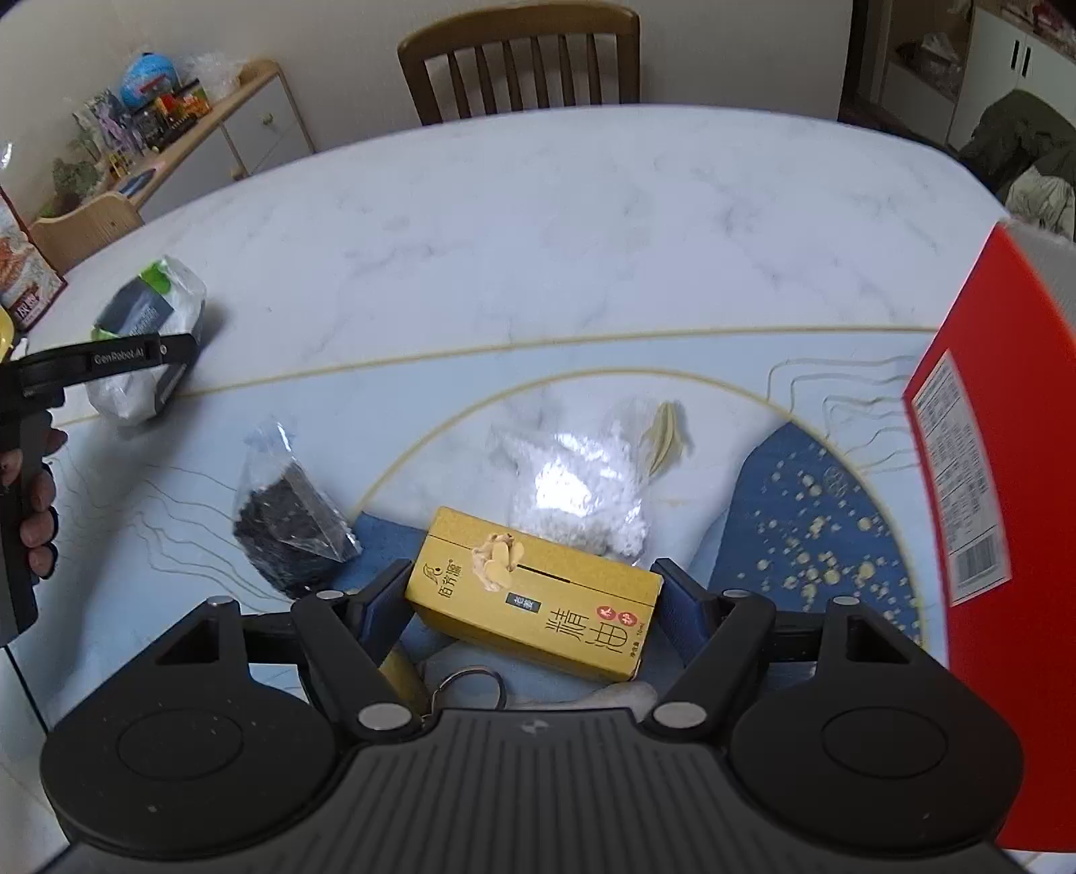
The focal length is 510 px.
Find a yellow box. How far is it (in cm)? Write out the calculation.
Location: (487, 583)
Opposite edges: (416, 561), (646, 634)
Span in pixels = sqrt((646 - 416)^2 + (634 - 561)^2) = 241 px
Actual span ≈ 6.1 cm
Distance = focal length * actual span / span in pixels = 510 * 6.1 / 241 = 12.9 cm
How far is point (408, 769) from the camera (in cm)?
4.7
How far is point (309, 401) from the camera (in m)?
0.245
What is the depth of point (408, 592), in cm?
12.1
